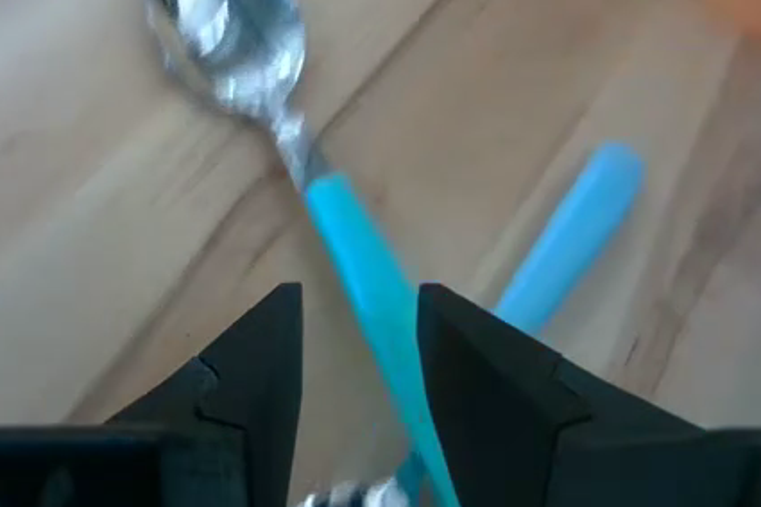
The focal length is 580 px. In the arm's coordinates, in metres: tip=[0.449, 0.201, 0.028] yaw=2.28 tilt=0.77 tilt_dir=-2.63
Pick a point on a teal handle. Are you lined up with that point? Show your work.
Teal handle: pixel (362, 260)
Where the gripper would land if lowered straight down: (329, 336)
Gap right in the picture: about 0.007 m
Gap up in the picture: about 0.018 m
Picture right, in the arm's axes = (cos(yaw), sin(yaw)) = (cos(2.28), sin(2.28)) = (-0.651, 0.759)
Picture up, in the arm's axes = (-sin(yaw), cos(yaw)) = (-0.759, -0.651)
Move = gap right * picture right + gap up * picture up = 0.007 * (-0.651, 0.759) + 0.018 * (-0.759, -0.651) = (-0.018, -0.006) m
Goal = tip + move = (0.449, 0.201) + (-0.018, -0.006) = (0.431, 0.195) m
Length of the move = sqrt((-0.018)^2 + (-0.006)^2) = 0.019 m
Lined up (within 0.02 m)? 0.019 < 0.02, so yes
